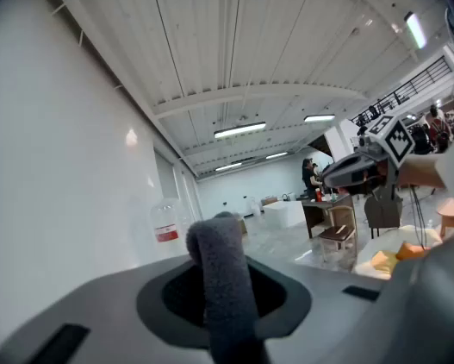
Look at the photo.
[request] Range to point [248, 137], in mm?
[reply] 3746 millimeters.
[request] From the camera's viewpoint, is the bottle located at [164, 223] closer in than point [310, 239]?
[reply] Yes.
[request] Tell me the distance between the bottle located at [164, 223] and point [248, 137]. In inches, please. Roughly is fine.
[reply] 139 inches.
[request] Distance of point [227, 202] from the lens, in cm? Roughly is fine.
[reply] 468 centimeters.
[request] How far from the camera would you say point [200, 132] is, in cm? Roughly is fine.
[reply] 281 centimeters.
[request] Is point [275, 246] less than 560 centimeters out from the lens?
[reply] Yes.
